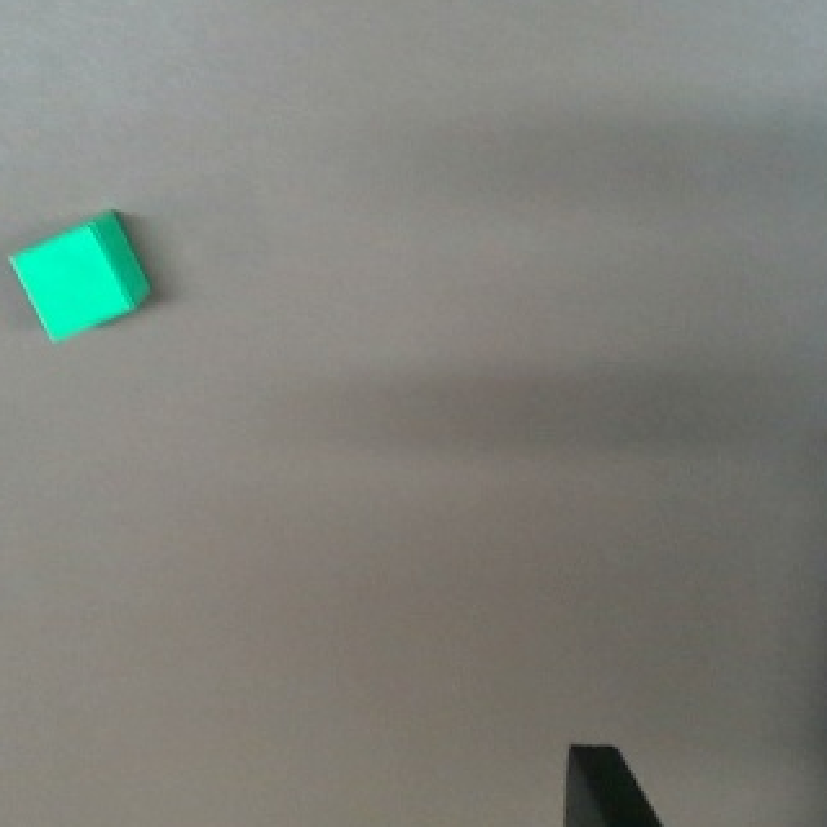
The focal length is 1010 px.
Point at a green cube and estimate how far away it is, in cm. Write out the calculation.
Pixel: (83, 277)
Opposite edges: (32, 302), (133, 255)
Span in the image = sqrt((133 - 32)^2 + (302 - 255)^2) = 111 px
True span: about 4.0 cm
Depth = focal length * true span / span in the image = 1010 * 4.0 / 111 = 36.4 cm
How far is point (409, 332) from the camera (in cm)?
40.0
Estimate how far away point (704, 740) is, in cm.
46.2
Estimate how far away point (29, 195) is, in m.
0.39
